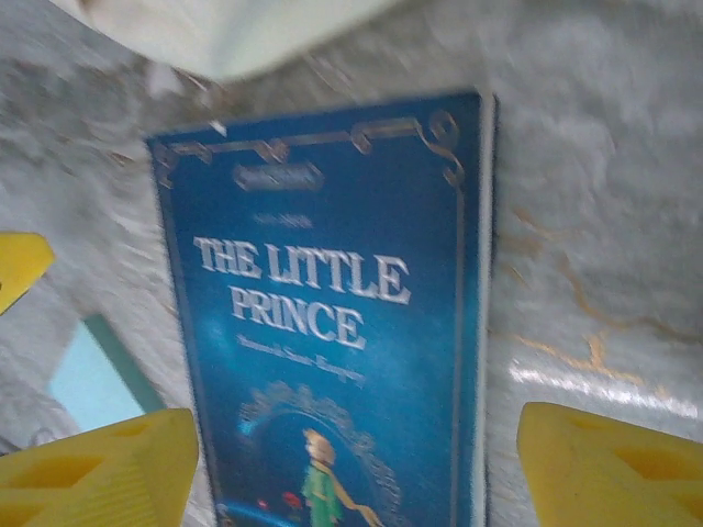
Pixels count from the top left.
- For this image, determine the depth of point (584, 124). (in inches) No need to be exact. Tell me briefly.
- The depth of point (584, 124) is 4 in.
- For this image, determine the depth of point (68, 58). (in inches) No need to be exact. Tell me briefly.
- The depth of point (68, 58) is 8 in.
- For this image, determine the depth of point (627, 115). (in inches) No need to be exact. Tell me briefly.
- The depth of point (627, 115) is 4 in.
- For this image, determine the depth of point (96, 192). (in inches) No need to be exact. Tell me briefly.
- The depth of point (96, 192) is 9 in.
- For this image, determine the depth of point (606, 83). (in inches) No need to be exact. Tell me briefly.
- The depth of point (606, 83) is 4 in.
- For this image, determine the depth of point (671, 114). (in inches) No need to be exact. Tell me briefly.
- The depth of point (671, 114) is 4 in.
